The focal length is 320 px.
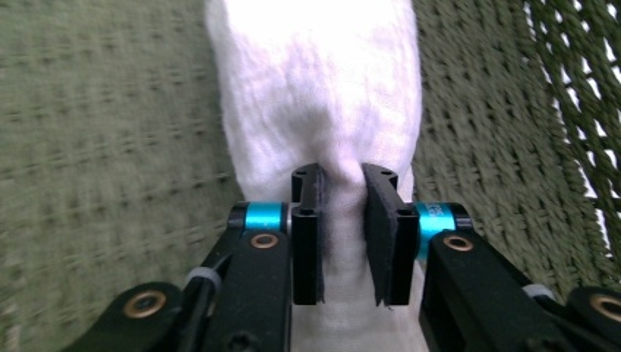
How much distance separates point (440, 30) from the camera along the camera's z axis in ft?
0.48

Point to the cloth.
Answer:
(322,94)

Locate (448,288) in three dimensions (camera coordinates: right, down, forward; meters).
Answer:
(0.026, 0.021, 0.060)

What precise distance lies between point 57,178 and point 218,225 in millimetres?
71

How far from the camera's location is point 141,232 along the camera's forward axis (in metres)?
0.13

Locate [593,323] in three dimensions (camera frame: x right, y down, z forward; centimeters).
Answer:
(4.7, 2.4, 5.2)

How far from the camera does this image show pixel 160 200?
0.13 m

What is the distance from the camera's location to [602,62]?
0.385ft

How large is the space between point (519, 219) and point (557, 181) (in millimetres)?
25

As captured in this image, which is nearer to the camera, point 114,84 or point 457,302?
point 457,302

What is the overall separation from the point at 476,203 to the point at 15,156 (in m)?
0.20

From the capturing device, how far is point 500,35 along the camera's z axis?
0.483ft

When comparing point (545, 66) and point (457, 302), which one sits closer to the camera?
point (457, 302)

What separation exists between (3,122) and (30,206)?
3.8cm

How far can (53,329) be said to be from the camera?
125 mm

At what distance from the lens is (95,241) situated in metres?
0.13

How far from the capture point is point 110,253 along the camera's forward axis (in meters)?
0.13

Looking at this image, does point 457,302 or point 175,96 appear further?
point 175,96
